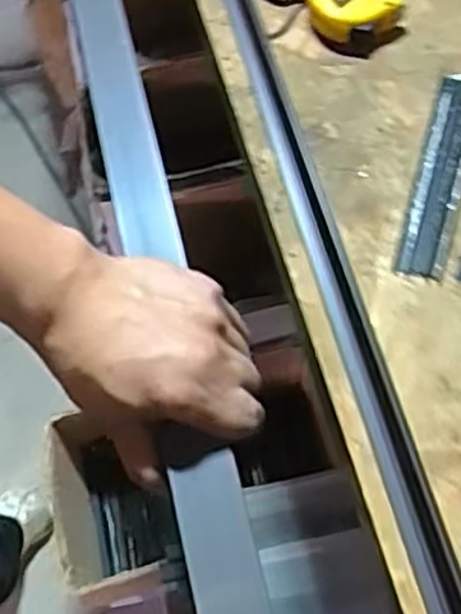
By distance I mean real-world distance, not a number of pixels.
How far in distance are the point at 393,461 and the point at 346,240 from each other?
0.144 metres

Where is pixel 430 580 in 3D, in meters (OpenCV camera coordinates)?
(0.109, 0.145, 0.443)

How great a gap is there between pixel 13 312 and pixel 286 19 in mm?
337

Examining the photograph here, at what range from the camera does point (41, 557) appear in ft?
4.285

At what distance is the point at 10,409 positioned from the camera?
4.674 ft

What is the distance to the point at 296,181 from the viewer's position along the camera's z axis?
21.43 inches

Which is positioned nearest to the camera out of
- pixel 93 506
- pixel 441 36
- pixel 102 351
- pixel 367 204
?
pixel 102 351

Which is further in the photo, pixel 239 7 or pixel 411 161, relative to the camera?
pixel 239 7

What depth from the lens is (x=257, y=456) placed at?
1165 mm

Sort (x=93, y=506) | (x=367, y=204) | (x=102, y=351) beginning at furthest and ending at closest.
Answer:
(x=93, y=506) → (x=367, y=204) → (x=102, y=351)

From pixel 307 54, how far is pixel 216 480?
13.11 inches

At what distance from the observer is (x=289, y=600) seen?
32.32 inches

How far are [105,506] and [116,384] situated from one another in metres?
0.758

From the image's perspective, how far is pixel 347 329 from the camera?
50.5cm

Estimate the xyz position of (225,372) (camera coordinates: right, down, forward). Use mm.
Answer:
(-2, 33, 418)

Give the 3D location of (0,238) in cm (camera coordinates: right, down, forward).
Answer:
(-11.4, -3.5, 38.1)

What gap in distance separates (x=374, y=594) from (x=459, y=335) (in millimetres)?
409

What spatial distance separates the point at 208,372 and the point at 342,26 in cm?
31.6

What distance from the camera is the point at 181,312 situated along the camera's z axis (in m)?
0.416

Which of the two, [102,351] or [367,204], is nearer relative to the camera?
[102,351]

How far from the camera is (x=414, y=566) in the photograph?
447mm

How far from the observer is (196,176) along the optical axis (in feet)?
3.350
